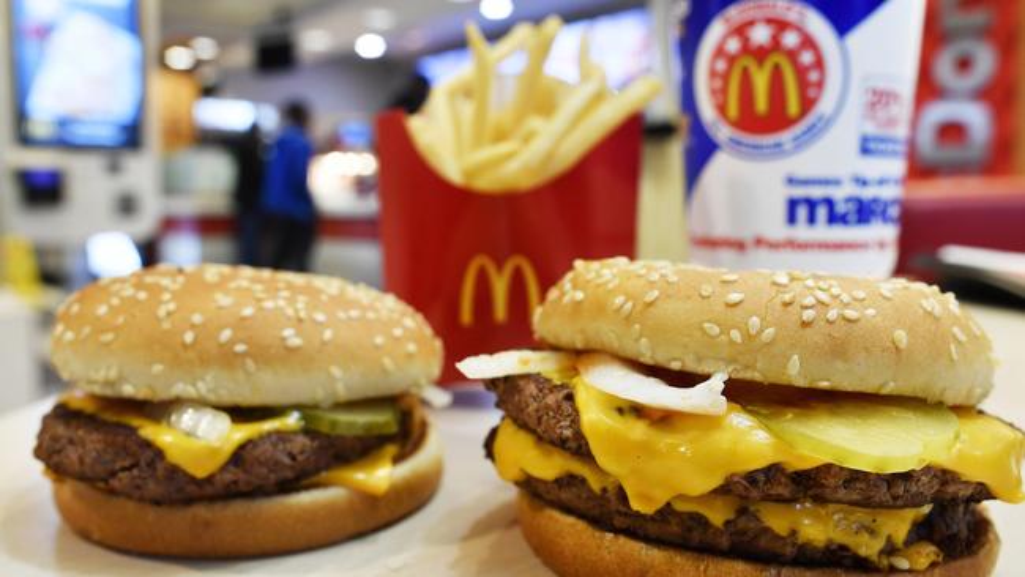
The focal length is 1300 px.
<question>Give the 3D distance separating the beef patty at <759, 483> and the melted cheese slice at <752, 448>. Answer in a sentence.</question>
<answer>The segment joining the beef patty at <759, 483> and the melted cheese slice at <752, 448> has a length of 0.9cm.</answer>
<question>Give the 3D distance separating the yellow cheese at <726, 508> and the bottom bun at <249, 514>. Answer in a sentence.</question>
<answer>The segment joining the yellow cheese at <726, 508> and the bottom bun at <249, 514> has a length of 12.0cm.</answer>
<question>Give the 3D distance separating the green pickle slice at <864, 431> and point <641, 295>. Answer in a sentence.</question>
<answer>The segment joining the green pickle slice at <864, 431> and point <641, 295> has a length of 5.9cm.</answer>
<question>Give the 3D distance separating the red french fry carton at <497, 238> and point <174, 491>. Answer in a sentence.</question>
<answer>The segment joining the red french fry carton at <497, 238> and point <174, 491> has a length of 16.6cm.</answer>
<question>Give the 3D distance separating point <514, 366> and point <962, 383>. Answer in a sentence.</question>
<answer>The segment joining point <514, 366> and point <962, 383> has a length of 10.7cm.</answer>
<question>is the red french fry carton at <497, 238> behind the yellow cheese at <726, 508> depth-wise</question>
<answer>yes</answer>
